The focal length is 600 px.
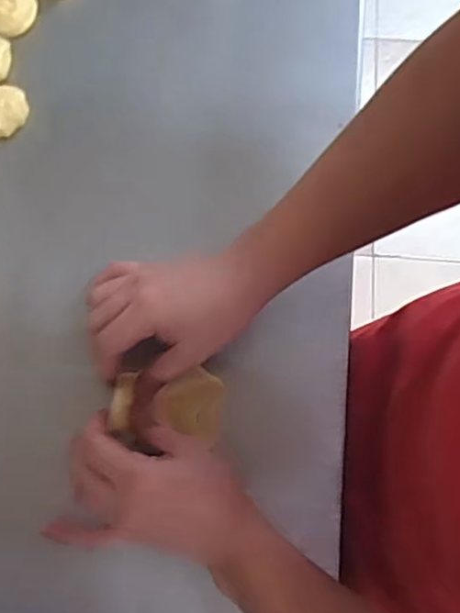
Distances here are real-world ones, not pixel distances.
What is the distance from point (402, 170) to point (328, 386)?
197 mm

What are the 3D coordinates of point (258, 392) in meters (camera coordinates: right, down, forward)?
(0.023, 0.075, 0.515)

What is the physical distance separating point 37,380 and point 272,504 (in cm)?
22.8

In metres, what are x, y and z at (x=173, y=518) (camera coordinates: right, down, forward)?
(-0.039, 0.145, 0.398)

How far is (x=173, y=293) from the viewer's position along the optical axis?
0.437 meters

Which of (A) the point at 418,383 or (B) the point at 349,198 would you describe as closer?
(B) the point at 349,198

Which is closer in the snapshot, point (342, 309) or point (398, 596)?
point (398, 596)

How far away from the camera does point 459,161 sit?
1.298ft

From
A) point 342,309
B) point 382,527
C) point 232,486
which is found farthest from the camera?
point 342,309

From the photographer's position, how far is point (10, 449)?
19.51 inches

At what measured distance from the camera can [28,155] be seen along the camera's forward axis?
0.566 m

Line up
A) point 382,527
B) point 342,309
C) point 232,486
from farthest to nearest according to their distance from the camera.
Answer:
point 342,309, point 382,527, point 232,486

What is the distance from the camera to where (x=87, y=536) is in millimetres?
432

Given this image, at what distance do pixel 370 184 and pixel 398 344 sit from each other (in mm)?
186

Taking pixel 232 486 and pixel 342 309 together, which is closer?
pixel 232 486

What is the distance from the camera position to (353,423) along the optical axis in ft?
1.831

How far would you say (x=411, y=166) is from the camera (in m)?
0.399

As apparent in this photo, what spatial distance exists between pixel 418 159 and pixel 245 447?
0.836 feet

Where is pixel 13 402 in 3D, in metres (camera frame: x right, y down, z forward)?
(-0.192, 0.086, 0.507)

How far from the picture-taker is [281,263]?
0.439m

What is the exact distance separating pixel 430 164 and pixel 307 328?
0.177 m

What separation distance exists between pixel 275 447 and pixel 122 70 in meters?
0.391

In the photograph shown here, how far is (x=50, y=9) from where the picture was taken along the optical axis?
2.006 feet
